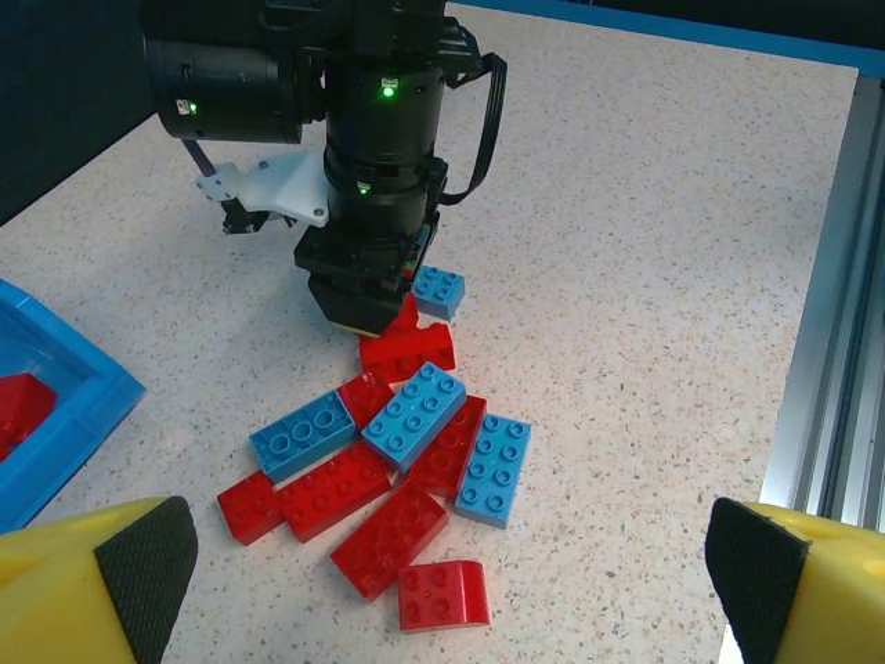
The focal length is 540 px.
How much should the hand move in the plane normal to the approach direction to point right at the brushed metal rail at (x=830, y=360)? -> Aligning the claw with the brushed metal rail at (x=830, y=360) in the end effector's frame takes 26.7 centimetres right and 11.6 centimetres down.
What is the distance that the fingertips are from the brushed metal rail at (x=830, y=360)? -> About 39.2 centimetres from the brushed metal rail at (x=830, y=360).
